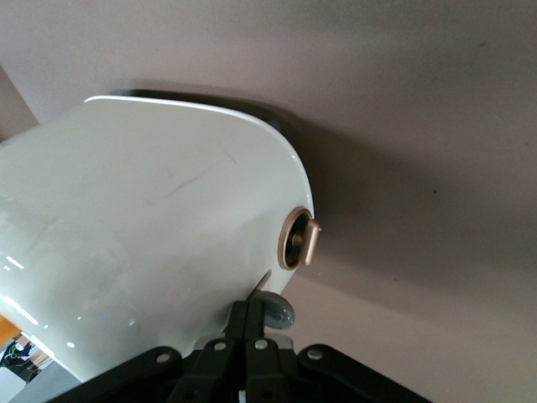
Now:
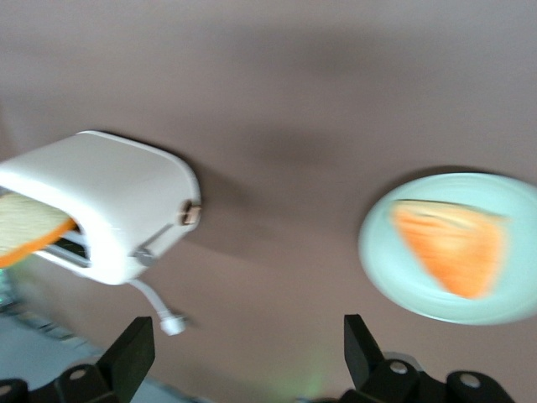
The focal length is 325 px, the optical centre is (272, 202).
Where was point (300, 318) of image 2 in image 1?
out of view
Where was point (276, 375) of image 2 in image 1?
out of view
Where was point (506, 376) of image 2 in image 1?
out of view
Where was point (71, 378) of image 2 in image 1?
on the gripper
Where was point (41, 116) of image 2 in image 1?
[49, 84]
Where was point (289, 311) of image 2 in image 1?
out of view
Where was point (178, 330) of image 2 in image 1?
hidden
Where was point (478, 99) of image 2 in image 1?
out of view
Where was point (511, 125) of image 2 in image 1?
out of view
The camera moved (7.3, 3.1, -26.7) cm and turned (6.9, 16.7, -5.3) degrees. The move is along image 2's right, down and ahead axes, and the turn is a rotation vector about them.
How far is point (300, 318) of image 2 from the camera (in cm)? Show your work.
Same point in image 1: out of view, so can't triangulate
Estimated depth ≈ 53.2 cm
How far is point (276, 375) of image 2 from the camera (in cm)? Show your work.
Same point in image 1: out of view, so can't triangulate
Estimated depth ≈ 63.2 cm
